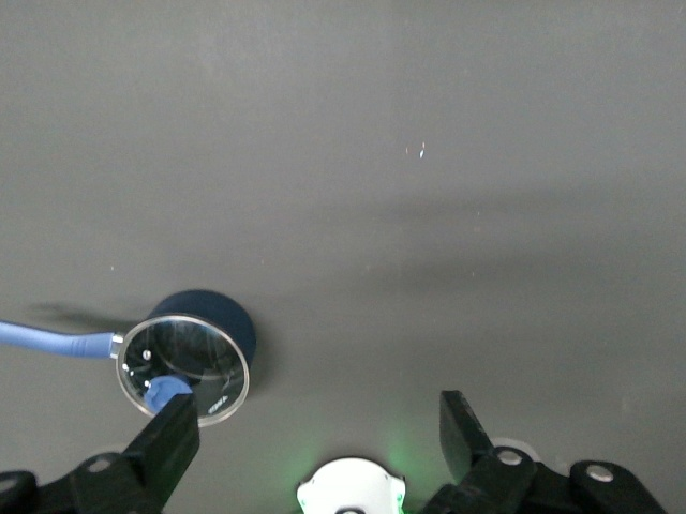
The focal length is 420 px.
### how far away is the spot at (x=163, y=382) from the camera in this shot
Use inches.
~21.2 in

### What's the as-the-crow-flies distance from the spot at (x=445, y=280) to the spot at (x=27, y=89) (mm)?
~573 mm

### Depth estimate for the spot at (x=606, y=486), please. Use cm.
~9.2 cm

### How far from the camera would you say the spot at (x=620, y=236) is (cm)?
~55.9 cm

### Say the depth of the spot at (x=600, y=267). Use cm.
~57.5 cm

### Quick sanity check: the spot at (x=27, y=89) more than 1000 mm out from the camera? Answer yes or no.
no

